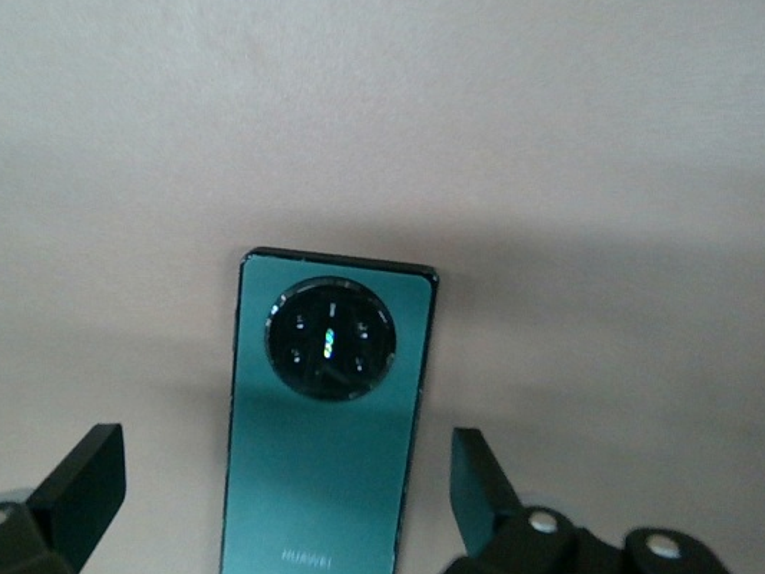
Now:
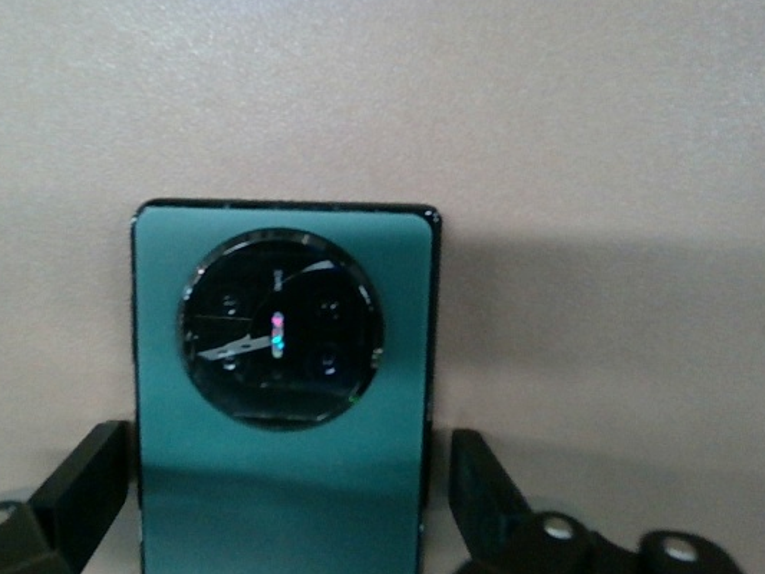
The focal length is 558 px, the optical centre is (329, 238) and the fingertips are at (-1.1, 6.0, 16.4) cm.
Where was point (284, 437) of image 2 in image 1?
[327, 405]
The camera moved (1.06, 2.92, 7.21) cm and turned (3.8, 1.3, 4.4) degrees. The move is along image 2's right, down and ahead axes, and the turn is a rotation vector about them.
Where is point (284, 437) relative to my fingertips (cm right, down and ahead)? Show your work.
Match in image 1: (327, 405)
Lens distortion: small
Corrected for the turn = (327, 405) rotated by (-3.8, -1.3, -4.4) degrees = (329, 446)
Parallax in x = 329 − 284 = 45 px
Pixels from centre = 329 − 329 = 0 px
Depth = (focal length × move right − pixels from centre × move ahead) / parallax = (558 × 1.06 − 0 × 7.21) / 45 = (591.48 − 0) / 45 = 591.48 / 45 = 13.1 cm
Right of the camera = (x − centre x) × depth / focal length = (284 − 329) × 13.1 / 558 = -1.1 cm
Down from the camera = (y − centre y) × depth / focal length = (437 − 238) × 13.1 / 558 = 4.7 cm
Offset = (right, down, depth) − fingertips = (-1.1, 4.7, 13.1) − (-1.1, 6.0, 16.4) = (0.0, -1.3, -3.3) cm
Between the fingers? maybe
